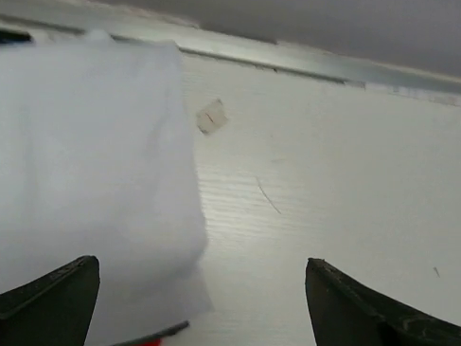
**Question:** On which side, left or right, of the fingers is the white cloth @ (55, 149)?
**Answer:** left

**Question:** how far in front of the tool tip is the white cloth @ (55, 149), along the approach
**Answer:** 9.9 centimeters

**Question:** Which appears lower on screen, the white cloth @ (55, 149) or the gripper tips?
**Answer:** the gripper tips

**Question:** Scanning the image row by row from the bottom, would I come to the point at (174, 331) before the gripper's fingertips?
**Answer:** yes

